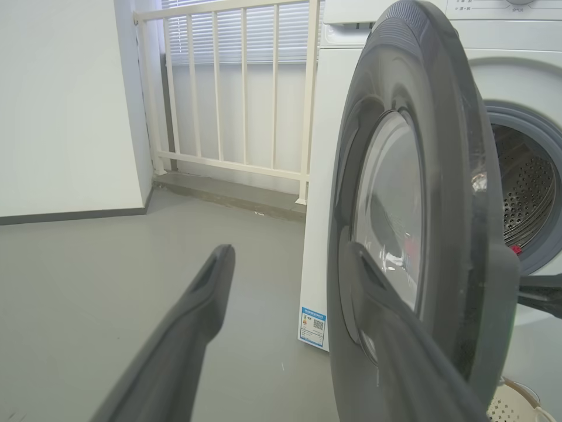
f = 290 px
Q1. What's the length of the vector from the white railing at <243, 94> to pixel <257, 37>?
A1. Approx. 29 cm.

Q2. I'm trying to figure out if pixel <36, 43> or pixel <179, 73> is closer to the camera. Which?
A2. Pixel <36, 43>.

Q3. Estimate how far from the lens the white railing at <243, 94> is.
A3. Approx. 160 cm.

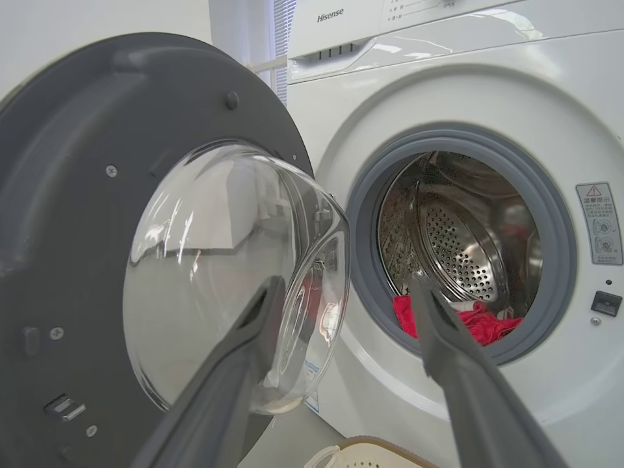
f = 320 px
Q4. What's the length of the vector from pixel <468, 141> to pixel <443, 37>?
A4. Approx. 12 cm.

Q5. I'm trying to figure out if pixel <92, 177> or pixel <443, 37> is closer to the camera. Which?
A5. Pixel <92, 177>.

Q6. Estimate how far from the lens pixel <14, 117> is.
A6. Approx. 20 cm.

